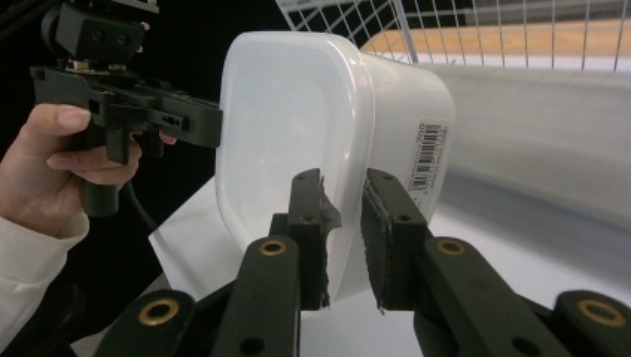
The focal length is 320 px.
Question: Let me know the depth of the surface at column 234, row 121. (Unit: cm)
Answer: 19.3 cm

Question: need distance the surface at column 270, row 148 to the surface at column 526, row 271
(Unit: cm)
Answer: 21.8 cm

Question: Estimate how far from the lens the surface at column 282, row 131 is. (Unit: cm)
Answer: 15.6 cm

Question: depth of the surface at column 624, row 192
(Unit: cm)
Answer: 23.6 cm

